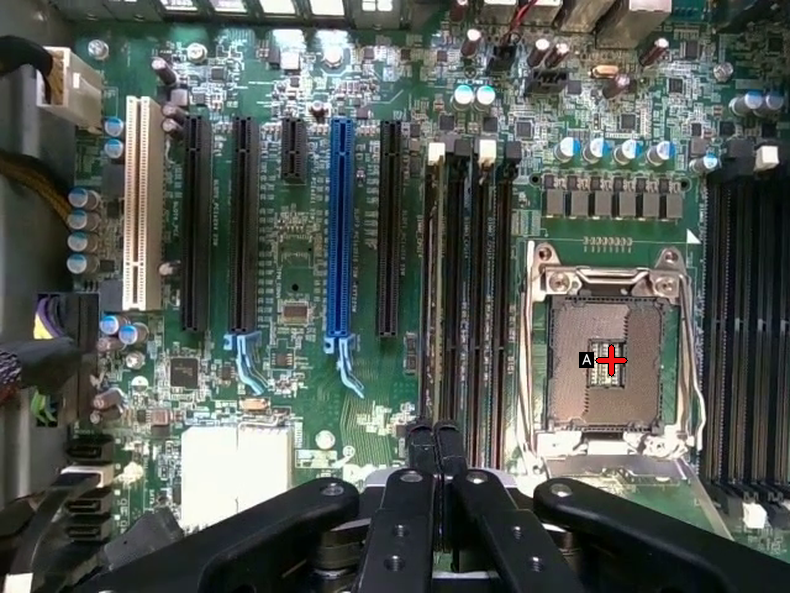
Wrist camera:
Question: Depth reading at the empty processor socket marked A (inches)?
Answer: 8.3

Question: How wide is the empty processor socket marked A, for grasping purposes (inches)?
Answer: 1.9

